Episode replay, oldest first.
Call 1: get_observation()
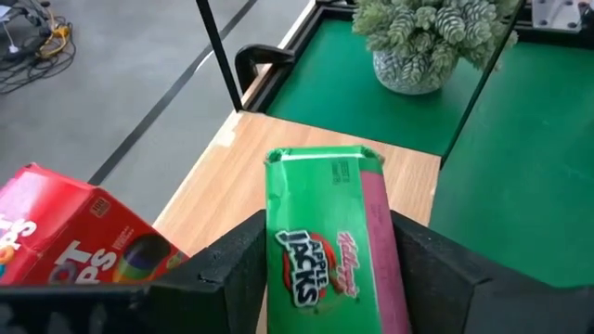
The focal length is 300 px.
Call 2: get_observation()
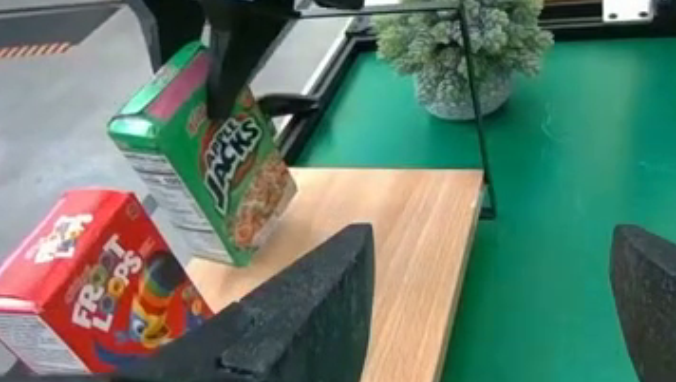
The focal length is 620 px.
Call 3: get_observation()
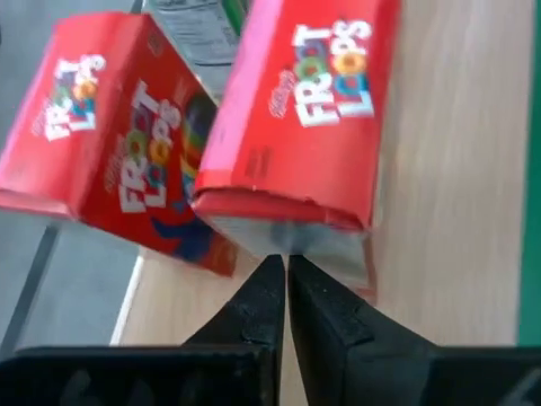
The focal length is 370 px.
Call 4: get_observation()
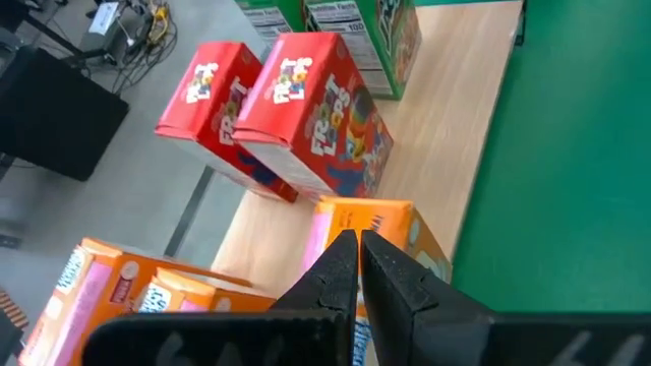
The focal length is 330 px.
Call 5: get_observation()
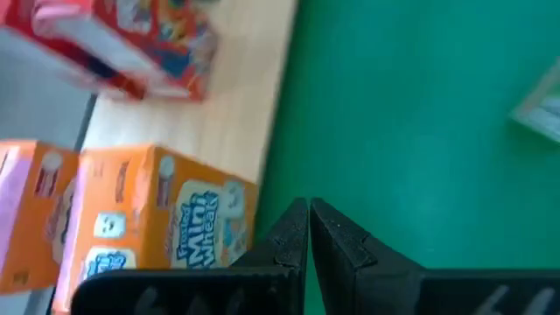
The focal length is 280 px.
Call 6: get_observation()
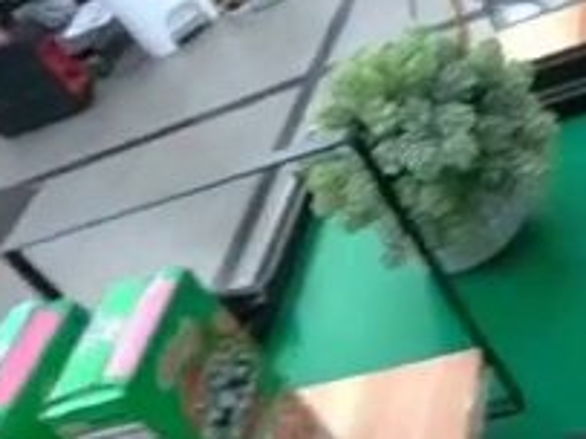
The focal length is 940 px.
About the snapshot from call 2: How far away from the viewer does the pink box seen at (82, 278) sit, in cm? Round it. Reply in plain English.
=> The pink box seen at (82, 278) sits about 30 cm away.
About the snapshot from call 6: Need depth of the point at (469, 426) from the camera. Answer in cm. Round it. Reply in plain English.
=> 42 cm or so.
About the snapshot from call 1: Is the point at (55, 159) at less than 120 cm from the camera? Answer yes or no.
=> No.
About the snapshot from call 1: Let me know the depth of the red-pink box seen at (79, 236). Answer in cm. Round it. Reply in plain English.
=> Estimated at 12 cm.
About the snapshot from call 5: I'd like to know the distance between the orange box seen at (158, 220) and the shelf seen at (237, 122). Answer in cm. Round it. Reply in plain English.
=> The distance is about 14 cm.
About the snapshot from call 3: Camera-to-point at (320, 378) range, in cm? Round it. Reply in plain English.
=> It's 7 cm away.
